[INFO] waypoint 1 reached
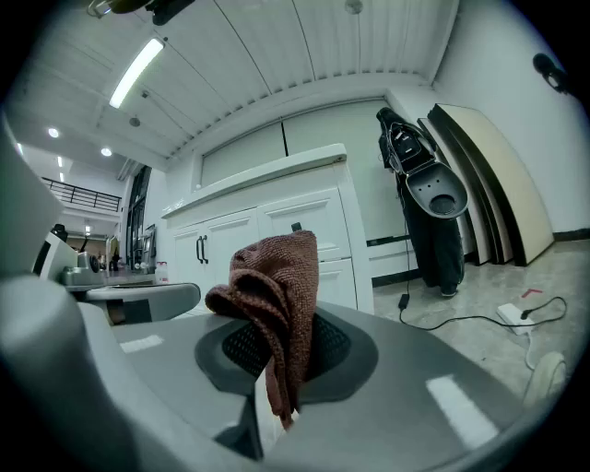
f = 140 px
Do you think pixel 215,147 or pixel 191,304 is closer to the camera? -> The closer one is pixel 191,304.
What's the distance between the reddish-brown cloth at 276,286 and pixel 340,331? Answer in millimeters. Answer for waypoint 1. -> My estimate is 42 mm.
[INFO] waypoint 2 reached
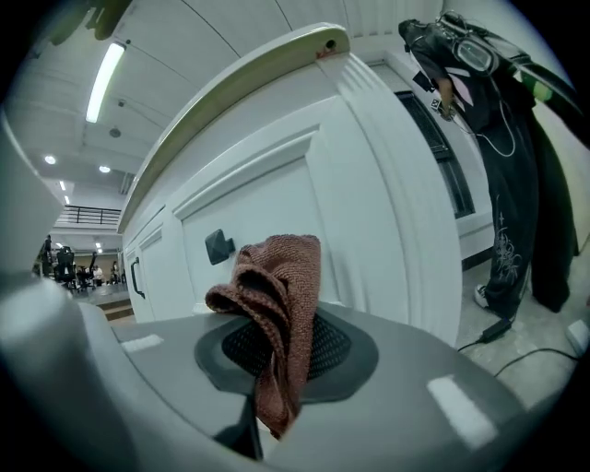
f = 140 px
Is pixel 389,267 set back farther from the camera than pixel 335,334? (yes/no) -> yes
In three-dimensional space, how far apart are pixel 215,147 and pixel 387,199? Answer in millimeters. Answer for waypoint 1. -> Approximately 3110 mm.
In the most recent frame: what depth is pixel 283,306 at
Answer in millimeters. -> 78 mm, roughly.
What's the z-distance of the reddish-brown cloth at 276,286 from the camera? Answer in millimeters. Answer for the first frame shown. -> Estimated at 78 mm.
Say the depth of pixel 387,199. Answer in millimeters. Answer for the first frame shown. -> Its depth is about 1470 mm.
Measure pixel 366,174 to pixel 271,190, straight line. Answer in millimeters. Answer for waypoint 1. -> About 1550 mm.
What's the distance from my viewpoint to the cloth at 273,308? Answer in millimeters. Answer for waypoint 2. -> Around 75 mm.
